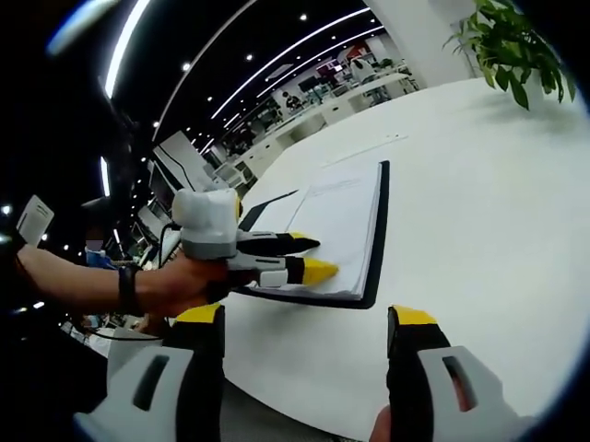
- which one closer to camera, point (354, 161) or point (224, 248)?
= point (224, 248)
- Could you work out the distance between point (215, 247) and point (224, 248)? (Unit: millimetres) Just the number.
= 10
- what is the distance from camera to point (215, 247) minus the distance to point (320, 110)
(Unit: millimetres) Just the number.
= -2021
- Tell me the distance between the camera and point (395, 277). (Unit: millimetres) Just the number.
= 196
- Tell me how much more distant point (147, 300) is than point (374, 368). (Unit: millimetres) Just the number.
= 38
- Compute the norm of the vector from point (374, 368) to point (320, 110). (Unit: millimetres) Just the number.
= 2649
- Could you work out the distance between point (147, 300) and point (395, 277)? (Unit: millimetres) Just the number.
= 301
